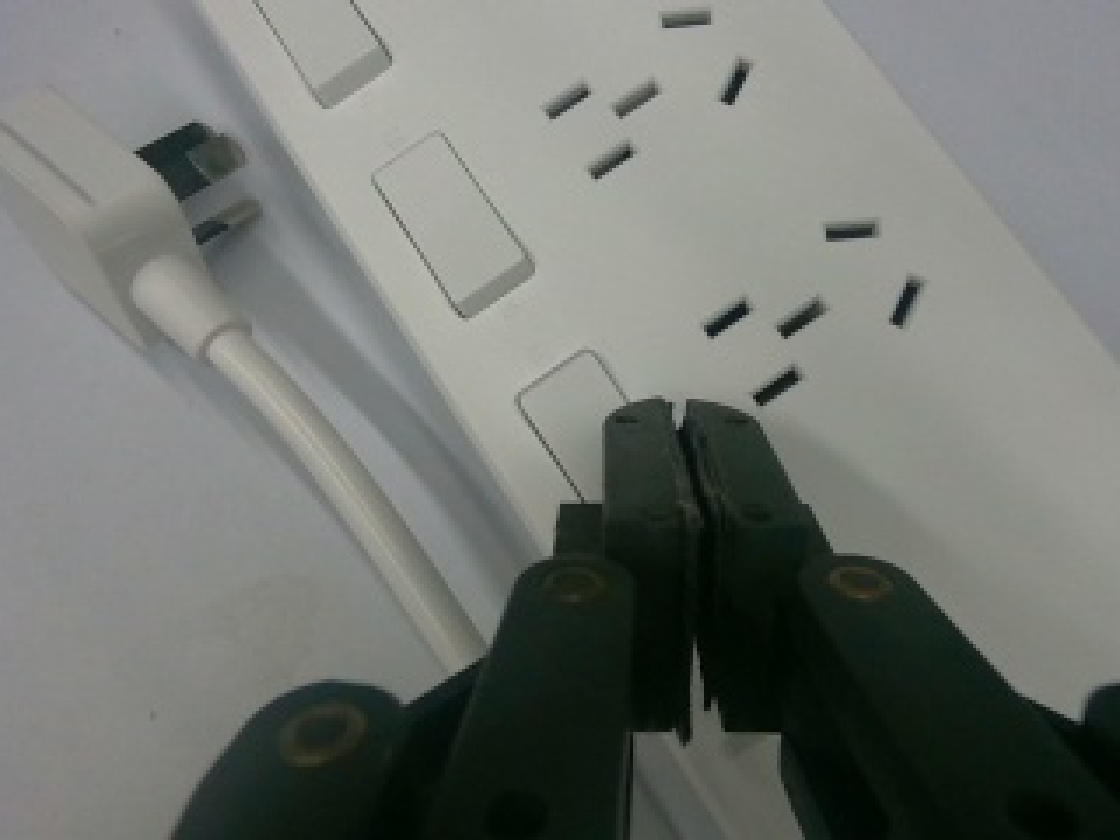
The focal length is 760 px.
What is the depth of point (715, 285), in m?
0.115
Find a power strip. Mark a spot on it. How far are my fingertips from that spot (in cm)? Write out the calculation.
Where the fingertips would meet: at (667, 477), depth ≈ 11.2 cm
Power strip: at (649, 201), depth ≈ 11.8 cm
Forward = object depth − fingertip depth = 11.8 − 11.2 = 0.6 cm
Right of the fingertips ≈ -0.2 cm
Down from the fingertips ≈ -4.2 cm
Total distance = √(forward² + right² + down²) = √(0.6² + (-0.2)² + (-4.2)²) = 4.2 cm
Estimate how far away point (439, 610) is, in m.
0.115
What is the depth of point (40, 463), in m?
0.148
